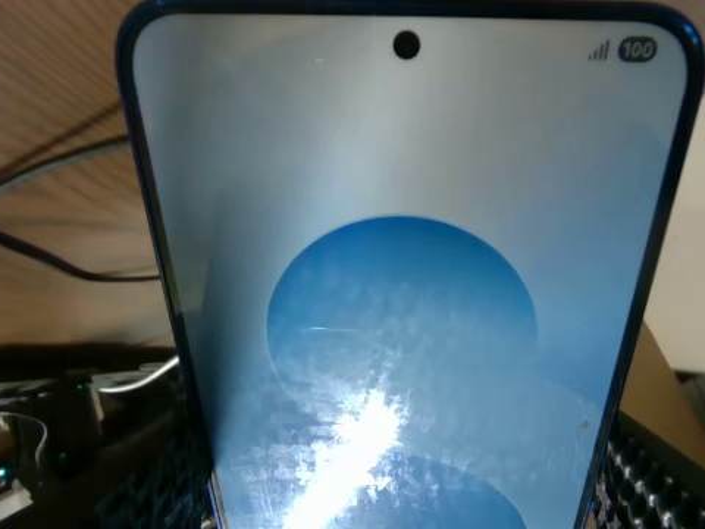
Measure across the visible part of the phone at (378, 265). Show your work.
Physical size ≈ 7.7 cm
Edge pixels: (159, 265), (654, 265)
Apparent size = 654 − 159 = 495 px
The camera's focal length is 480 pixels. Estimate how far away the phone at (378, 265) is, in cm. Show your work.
Depth = focal length × physical size ÷ apparent size = 480 × 7.7 ÷ 495 = 7.5 cm
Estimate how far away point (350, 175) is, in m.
0.07
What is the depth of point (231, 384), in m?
0.08
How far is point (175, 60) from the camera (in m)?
0.06
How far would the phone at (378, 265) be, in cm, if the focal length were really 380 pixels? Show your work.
Depth = focal length × physical size ÷ apparent size = 380 × 7.7 ÷ 495 = 5.9 cm
